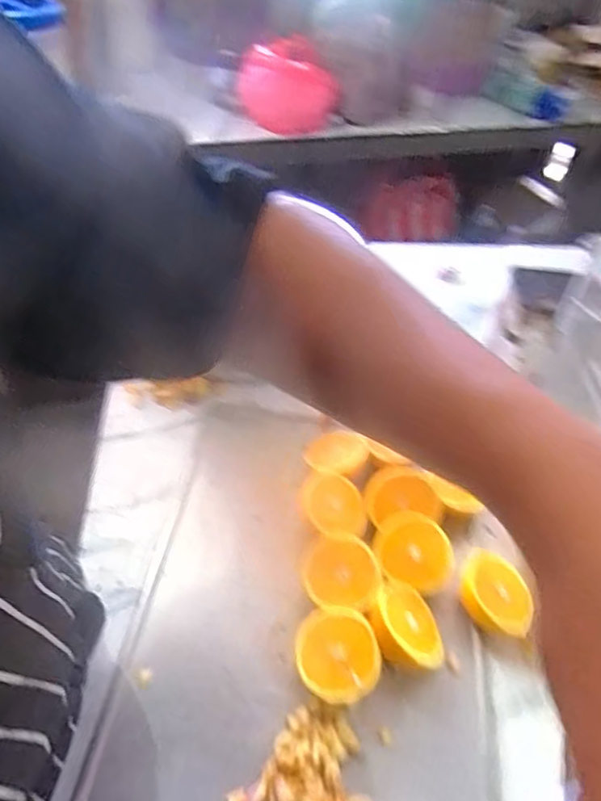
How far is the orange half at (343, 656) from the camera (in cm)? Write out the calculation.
Opposite edges: (337, 608), (338, 705)
Real size ≈ 8.7 cm
Size in pixels = sqrt((338 - 337)^2 + (705 - 608)^2) = 97 px
Focal length ≈ 580 px
Depth = focal length * real size / size in pixels = 580 * 8.7 / 97 = 52.0 cm
